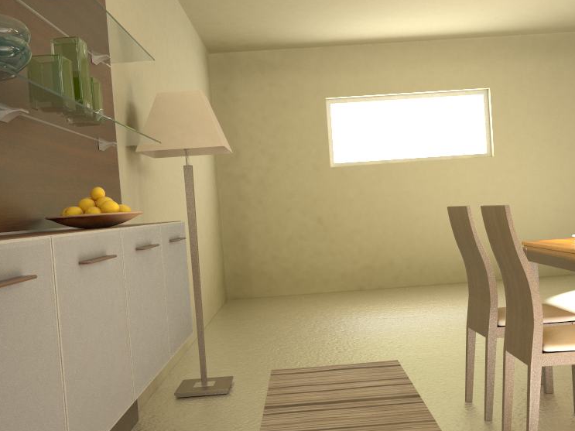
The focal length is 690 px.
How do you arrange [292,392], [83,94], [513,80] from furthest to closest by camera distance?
[513,80]
[292,392]
[83,94]

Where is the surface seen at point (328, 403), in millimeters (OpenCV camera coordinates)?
(220, 1008, 3650)

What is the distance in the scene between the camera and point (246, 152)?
8404mm

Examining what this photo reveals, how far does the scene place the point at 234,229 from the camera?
8411 mm

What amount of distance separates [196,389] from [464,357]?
1.75 metres

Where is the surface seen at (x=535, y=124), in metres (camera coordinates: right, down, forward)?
(3.05, -1.12, 8.33)

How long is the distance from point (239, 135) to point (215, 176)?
0.63 m

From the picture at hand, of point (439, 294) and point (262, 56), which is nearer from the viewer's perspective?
point (439, 294)

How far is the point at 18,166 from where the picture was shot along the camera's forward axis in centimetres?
234

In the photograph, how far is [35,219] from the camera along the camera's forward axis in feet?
8.03

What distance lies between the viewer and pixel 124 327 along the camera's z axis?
2198 millimetres

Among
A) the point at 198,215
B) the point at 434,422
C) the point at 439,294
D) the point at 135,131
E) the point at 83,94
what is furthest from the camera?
the point at 439,294

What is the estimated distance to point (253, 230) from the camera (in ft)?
27.6

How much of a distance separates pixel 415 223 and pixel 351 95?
68.8 inches

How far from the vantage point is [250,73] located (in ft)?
27.5

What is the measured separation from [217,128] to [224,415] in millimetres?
1582

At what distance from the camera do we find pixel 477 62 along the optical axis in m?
8.34

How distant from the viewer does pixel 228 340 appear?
5.76 m

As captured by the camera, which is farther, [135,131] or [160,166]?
[160,166]

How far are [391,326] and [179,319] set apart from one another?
9.88 feet

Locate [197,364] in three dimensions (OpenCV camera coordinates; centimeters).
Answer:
(-64, 106, 492)

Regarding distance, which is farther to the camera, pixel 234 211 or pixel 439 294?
pixel 234 211

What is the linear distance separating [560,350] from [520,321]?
0.69 ft
